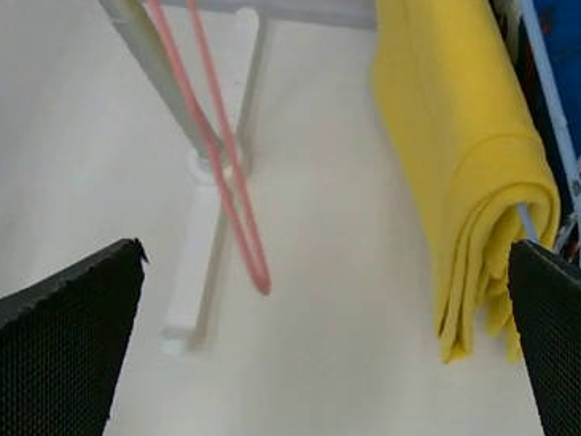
What's the front-to-back distance from the yellow trousers at 456,131 to point 70,153, relative to the camera? Answer: 39.9 cm.
Depth of point 405,209 from the viewer? Answer: 57.5 cm.
Please tell me the depth of the blue trousers at 559,35 as seen from the camera. Answer: 30.2 cm.
Which of the two, point 432,274 or point 18,56, is further from the camera? Answer: Point 18,56.
Let me know the depth of point 381,155. Answer: 60.1 cm.
